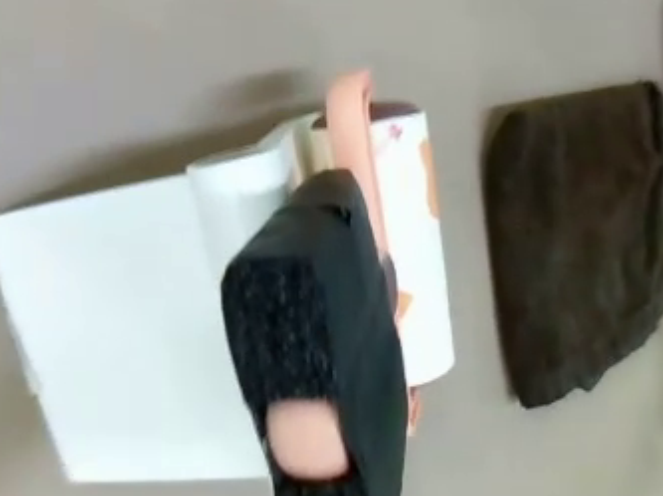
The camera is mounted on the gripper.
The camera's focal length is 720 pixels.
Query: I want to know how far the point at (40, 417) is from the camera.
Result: 244mm.
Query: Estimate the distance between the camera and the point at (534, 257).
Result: 365mm.
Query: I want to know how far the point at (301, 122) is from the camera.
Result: 289mm.
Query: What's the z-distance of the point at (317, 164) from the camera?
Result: 251mm.
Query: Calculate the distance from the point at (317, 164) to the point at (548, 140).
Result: 163mm.
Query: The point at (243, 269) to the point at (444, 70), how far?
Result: 237mm.
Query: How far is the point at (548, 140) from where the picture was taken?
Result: 361mm.
